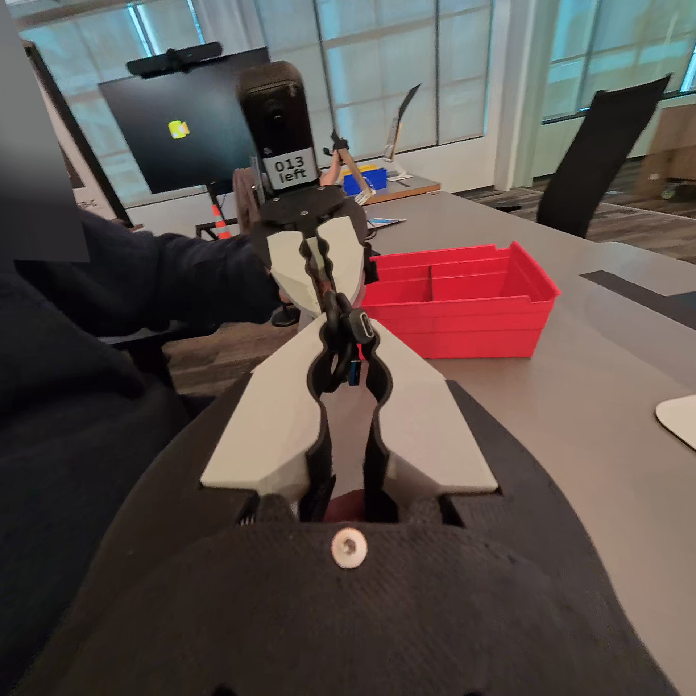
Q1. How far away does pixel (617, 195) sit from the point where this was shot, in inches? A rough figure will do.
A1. Around 132 inches.

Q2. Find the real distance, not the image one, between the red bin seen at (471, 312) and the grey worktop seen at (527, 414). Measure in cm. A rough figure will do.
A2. Around 14 centimeters.

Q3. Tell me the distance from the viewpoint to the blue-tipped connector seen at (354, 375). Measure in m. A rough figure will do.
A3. Around 0.13 meters.

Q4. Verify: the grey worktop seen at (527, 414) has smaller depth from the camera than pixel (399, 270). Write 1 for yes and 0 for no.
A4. 1

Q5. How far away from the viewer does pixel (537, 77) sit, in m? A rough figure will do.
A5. Around 3.84 meters.

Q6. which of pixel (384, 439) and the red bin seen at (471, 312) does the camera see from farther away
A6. The red bin seen at (471, 312).

